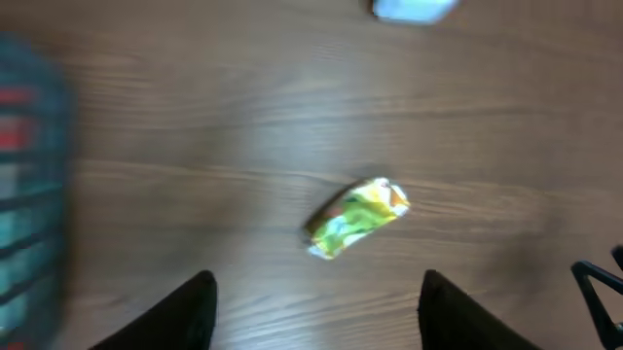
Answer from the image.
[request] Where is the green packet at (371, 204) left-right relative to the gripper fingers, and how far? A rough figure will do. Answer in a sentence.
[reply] The lateral offset of the green packet at (371, 204) from the gripper fingertips is 7 centimeters right.
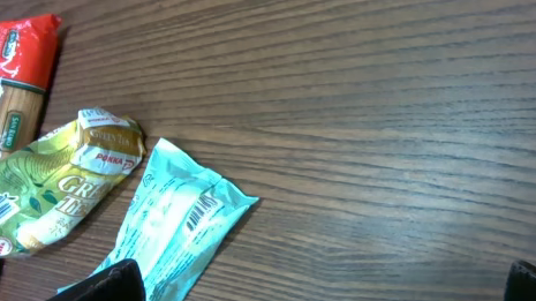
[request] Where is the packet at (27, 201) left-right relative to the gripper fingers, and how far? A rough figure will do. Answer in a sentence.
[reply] The lateral offset of the packet at (27, 201) from the gripper fingertips is 20 centimeters left.
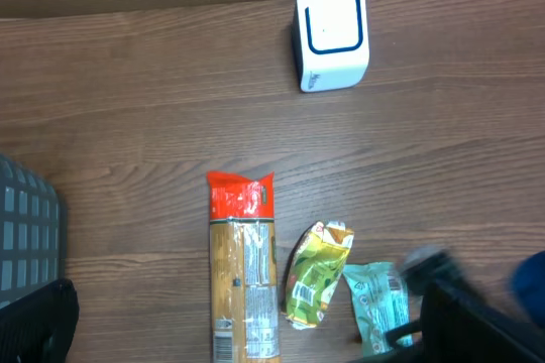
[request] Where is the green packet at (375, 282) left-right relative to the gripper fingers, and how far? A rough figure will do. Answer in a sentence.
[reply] The lateral offset of the green packet at (375, 282) from the gripper fingertips is 17 centimeters right.
